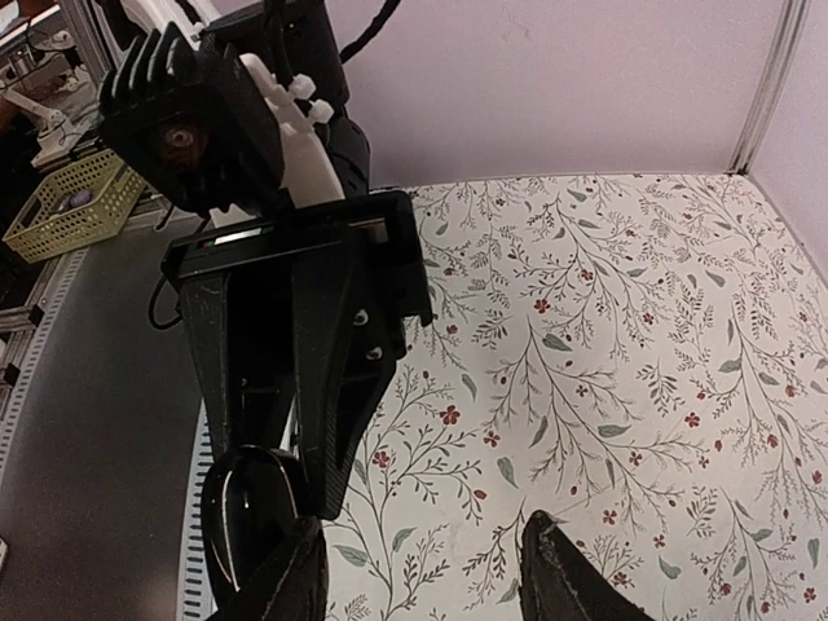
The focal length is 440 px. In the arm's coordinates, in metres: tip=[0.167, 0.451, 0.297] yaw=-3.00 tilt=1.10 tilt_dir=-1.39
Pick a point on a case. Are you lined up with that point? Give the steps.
Case: at (252, 518)
Where the gripper would land if lowered straight down: (450, 580)
Error right in the picture: about -0.039 m
Error up in the picture: about 0.002 m
Picture right, in the arm's axes = (cos(yaw), sin(yaw)) = (cos(-3.00), sin(-3.00)) = (-0.990, -0.141)
Picture up, in the arm's axes = (-sin(yaw), cos(yaw)) = (0.141, -0.990)
Move = error right * picture right + error up * picture up = -0.039 * (-0.990, -0.141) + 0.002 * (0.141, -0.990) = (0.039, 0.004) m
New position = tip + move = (0.167, 0.451) + (0.039, 0.004) = (0.206, 0.455) m
Length of the move = sqrt(0.039^2 + 0.004^2) = 0.039 m
Lined up (within 0.02 m)? 0.039 >= 0.02, so no
